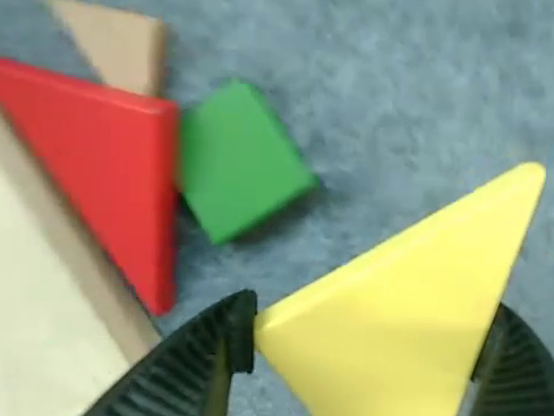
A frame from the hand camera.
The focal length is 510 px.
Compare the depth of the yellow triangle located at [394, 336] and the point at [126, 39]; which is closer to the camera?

The yellow triangle located at [394, 336].

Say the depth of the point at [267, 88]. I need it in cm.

14.4 centimeters.

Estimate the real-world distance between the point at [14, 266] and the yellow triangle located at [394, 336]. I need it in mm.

125 millimeters.

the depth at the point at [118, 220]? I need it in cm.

15.2 centimeters.

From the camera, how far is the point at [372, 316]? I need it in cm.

10.8 centimeters.

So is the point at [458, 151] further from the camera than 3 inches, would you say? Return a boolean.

True

